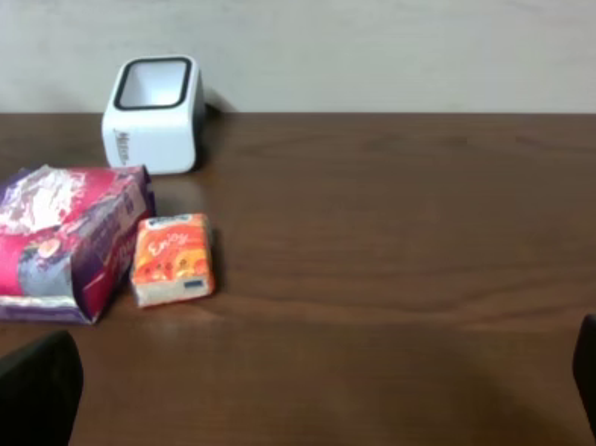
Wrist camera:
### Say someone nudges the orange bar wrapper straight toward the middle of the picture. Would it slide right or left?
right

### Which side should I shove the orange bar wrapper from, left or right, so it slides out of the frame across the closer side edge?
right

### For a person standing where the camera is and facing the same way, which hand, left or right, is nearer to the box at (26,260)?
left

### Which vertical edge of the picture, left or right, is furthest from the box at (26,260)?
right

